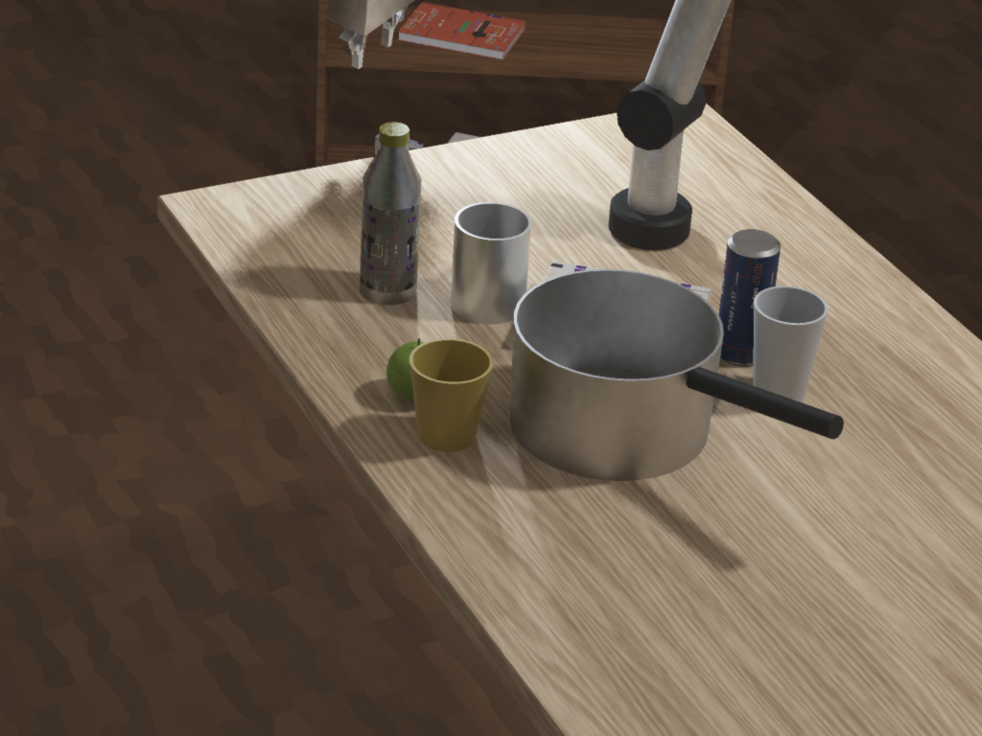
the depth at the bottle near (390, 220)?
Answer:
2.6m
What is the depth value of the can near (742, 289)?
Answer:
2.6m
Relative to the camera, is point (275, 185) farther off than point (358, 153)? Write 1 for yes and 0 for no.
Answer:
0
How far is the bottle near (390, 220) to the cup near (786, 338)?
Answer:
0.4m
